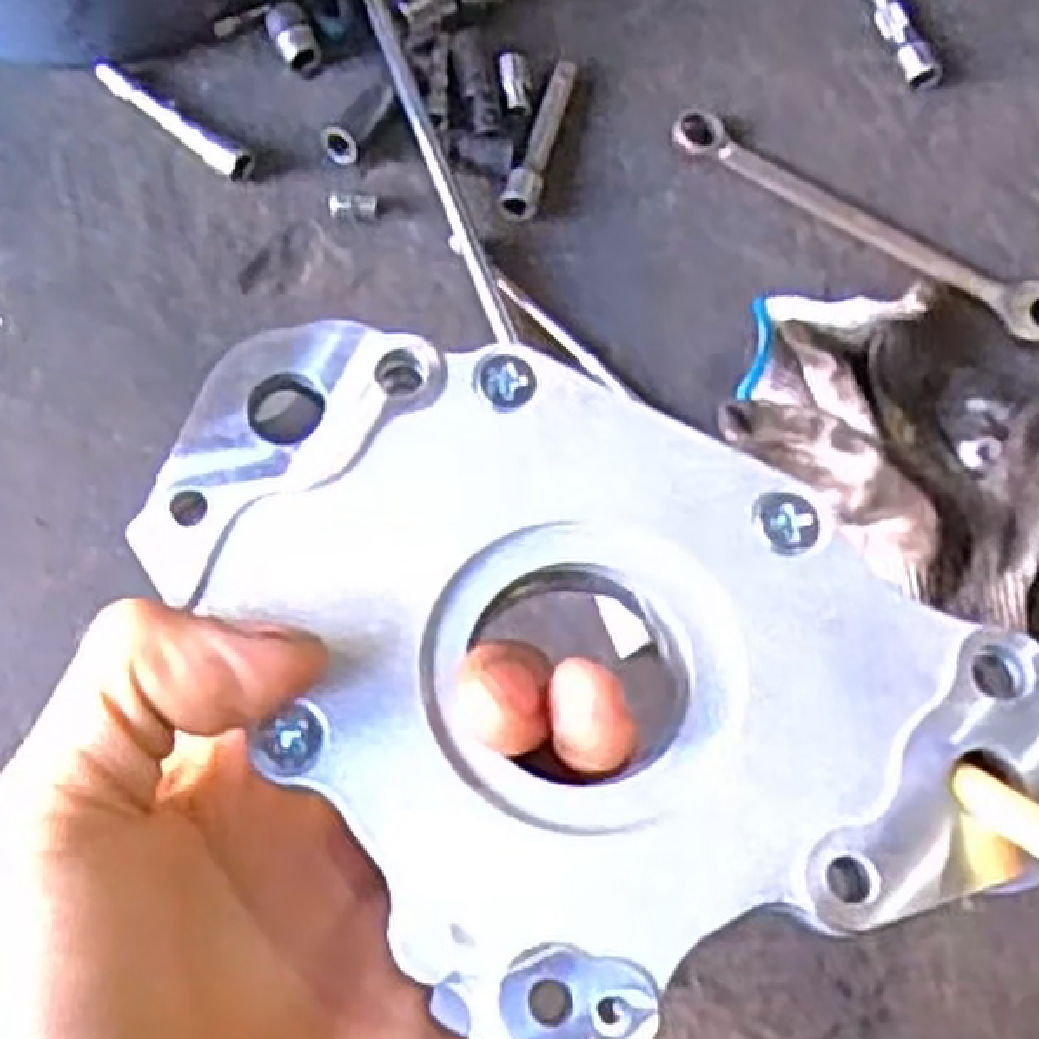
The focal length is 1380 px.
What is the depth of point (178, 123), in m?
0.84
